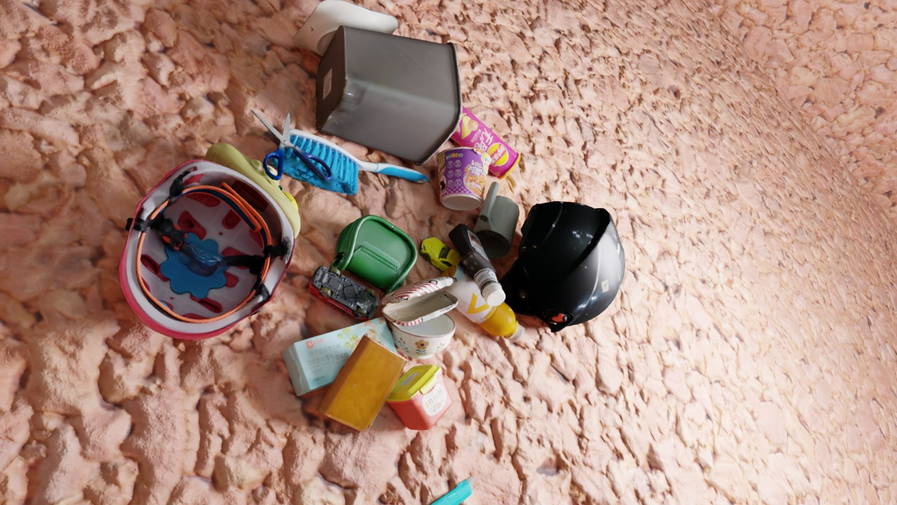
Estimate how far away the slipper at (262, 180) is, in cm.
101.6
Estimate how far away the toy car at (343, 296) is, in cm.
105.5
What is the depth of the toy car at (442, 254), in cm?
122.3
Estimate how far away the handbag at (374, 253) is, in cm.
110.4
